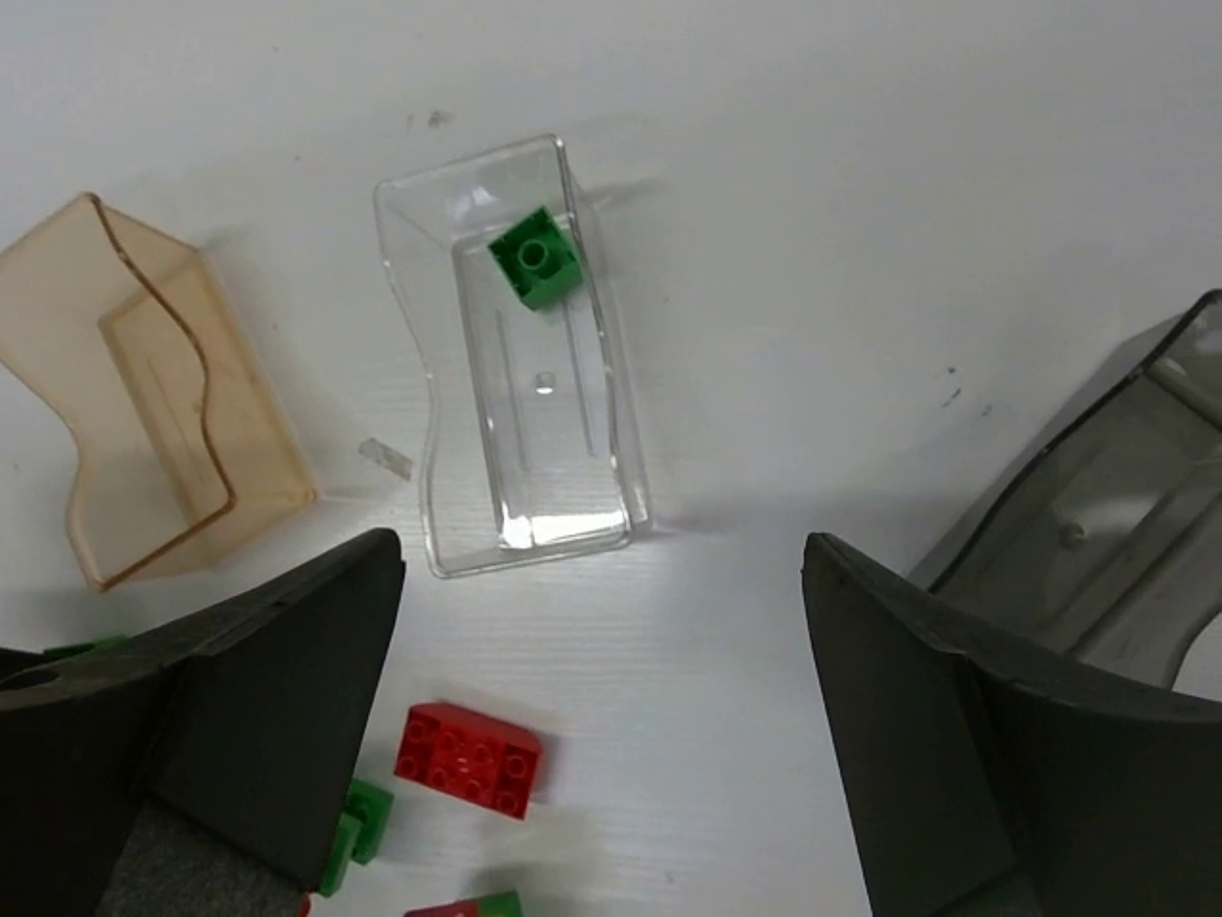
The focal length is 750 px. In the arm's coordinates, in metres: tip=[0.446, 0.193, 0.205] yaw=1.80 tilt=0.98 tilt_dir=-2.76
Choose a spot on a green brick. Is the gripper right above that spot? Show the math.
Green brick: pixel (537, 258)
Going straight down, the gripper lands at: (711, 536)
Error right in the picture ≈ -0.076 m
Error up in the picture ≈ 0.124 m
Picture right, in the arm's axes = (cos(yaw), sin(yaw)) = (cos(1.80), sin(1.80)) = (-0.227, 0.974)
Picture up, in the arm's axes = (-sin(yaw), cos(yaw)) = (-0.974, -0.227)
Move = error right × picture right + error up × picture up = -0.076 × (-0.227, 0.974) + 0.124 × (-0.974, -0.227) = (-0.104, -0.102) m
Target = tip + move = (0.446, 0.193) + (-0.104, -0.102) = (0.342, 0.091) m
Distance to move = √((-0.104)² + (-0.102)²) = 0.146 m
Lined up (within 0.02 m)? 0.146 ≥ 0.02, so no
